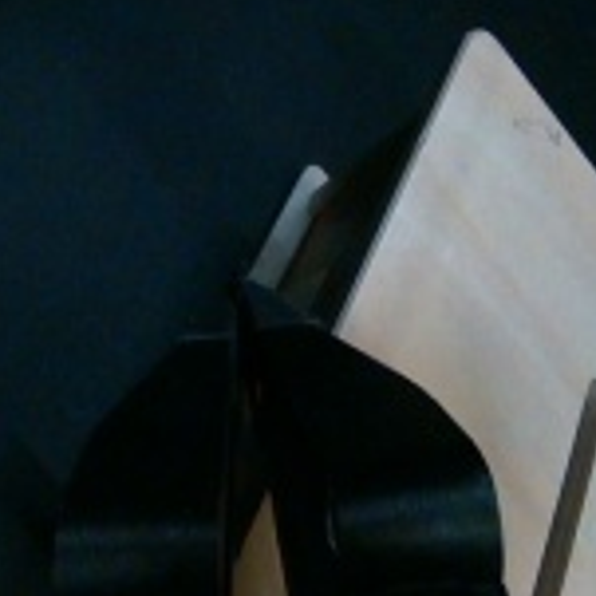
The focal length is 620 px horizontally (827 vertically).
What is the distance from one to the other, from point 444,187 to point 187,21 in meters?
0.132

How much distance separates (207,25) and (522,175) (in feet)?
0.443

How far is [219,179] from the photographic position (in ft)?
0.788

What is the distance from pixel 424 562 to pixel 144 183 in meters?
0.175

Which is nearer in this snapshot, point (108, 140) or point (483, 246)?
point (483, 246)

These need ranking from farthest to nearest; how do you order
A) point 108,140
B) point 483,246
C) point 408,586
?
point 108,140 > point 483,246 > point 408,586

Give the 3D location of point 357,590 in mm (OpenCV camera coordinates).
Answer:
(7, 25, 75)

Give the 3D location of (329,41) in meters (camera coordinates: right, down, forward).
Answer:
(0.014, -0.086, 0.273)

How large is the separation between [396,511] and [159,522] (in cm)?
2.8

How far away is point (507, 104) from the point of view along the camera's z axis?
0.555 feet

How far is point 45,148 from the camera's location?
0.683 ft

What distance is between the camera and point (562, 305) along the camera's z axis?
171 millimetres

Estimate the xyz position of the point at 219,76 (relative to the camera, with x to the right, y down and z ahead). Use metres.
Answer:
(-0.032, -0.067, 0.245)

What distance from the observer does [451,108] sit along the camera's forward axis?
0.523ft

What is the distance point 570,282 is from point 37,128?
173 mm

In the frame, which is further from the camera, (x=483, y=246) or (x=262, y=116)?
(x=262, y=116)

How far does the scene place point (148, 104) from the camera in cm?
22.8

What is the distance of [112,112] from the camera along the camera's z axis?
22.2 centimetres

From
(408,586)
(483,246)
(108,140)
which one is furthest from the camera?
(108,140)

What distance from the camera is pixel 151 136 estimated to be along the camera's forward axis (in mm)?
228

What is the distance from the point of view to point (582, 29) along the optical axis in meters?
0.361

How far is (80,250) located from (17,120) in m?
0.041

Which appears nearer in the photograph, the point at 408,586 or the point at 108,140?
the point at 408,586
